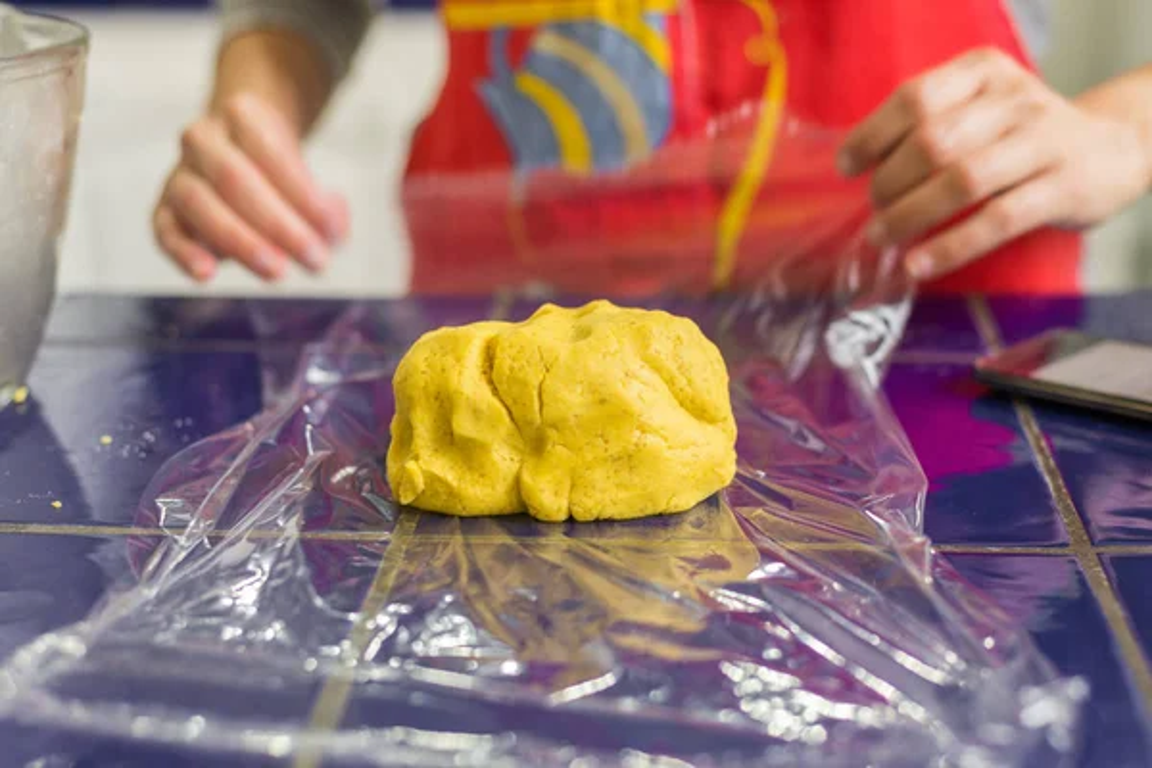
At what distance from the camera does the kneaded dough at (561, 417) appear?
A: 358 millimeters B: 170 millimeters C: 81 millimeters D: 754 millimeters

D: 754 millimeters

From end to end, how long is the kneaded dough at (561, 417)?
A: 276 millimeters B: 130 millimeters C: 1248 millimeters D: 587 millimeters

B: 130 millimeters

